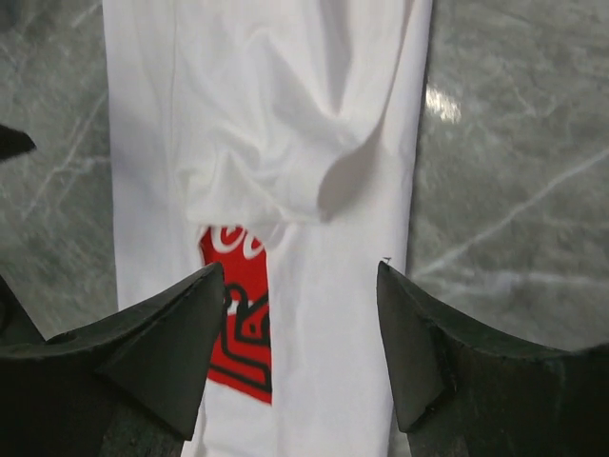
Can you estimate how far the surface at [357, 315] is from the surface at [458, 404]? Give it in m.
0.187 m

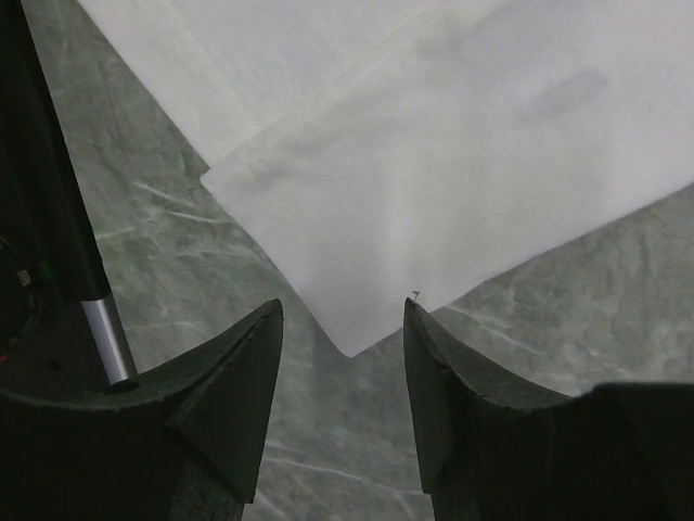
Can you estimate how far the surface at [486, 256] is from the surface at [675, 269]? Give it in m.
0.076 m

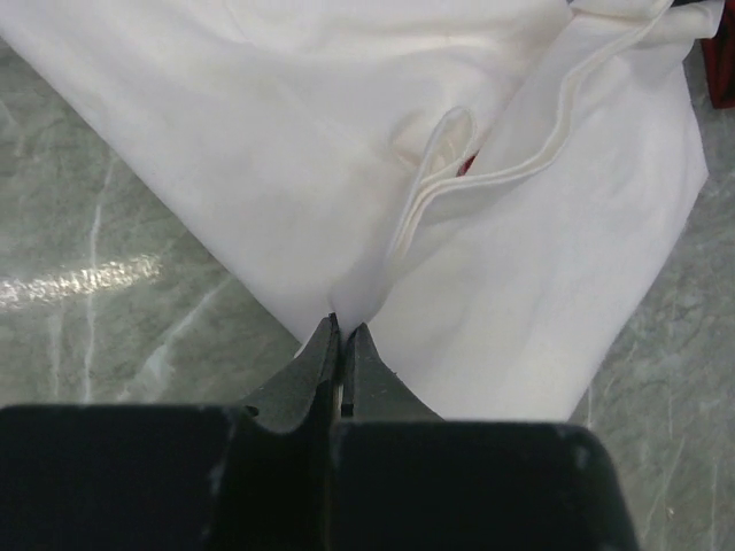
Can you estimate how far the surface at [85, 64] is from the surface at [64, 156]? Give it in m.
0.040 m

